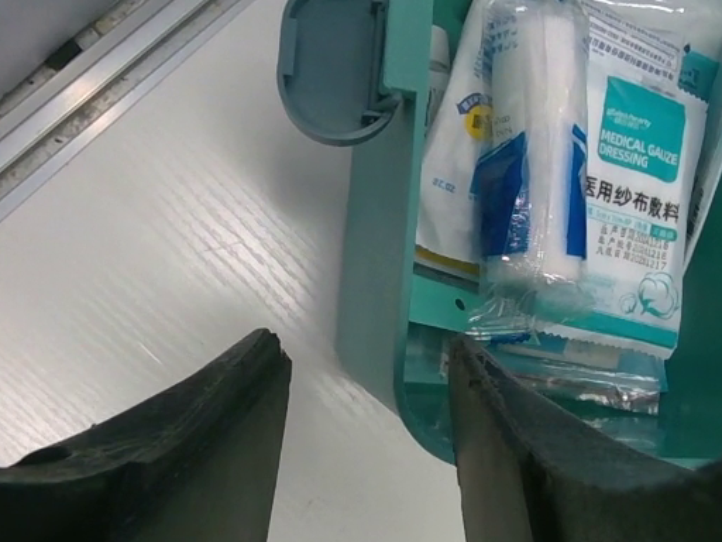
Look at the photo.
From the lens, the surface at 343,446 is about twenty-seven centimetres away.
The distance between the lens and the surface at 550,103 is eighteen centimetres.
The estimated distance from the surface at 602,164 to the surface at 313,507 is nineteen centimetres.
